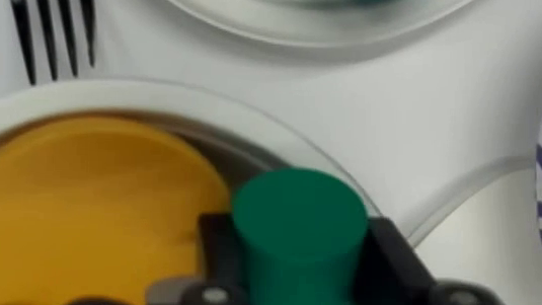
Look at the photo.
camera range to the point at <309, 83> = 9.0 inches
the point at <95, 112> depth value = 6.8 inches
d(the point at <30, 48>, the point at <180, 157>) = 2.6 inches
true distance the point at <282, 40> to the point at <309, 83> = 0.8 inches
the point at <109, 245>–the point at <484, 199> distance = 4.7 inches
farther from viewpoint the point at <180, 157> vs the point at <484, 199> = the point at <484, 199>
